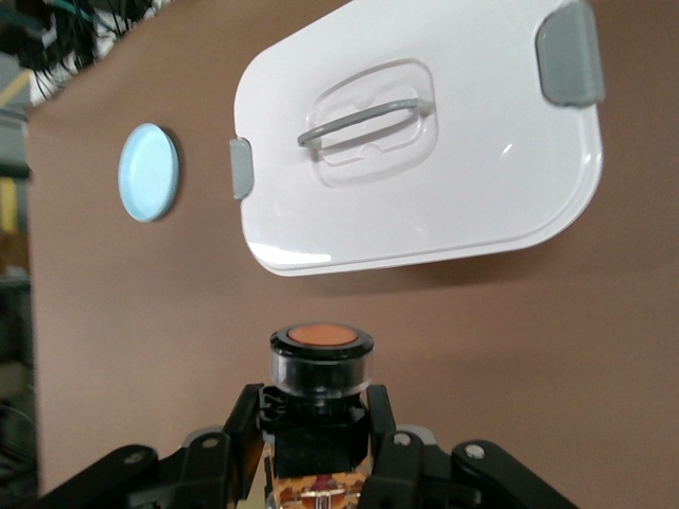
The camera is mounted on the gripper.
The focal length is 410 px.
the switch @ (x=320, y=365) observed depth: 5.0 inches
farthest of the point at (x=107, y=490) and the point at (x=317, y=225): The point at (x=317, y=225)
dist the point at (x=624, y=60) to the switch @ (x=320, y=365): 16.6 inches
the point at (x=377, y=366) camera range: 20.4 inches
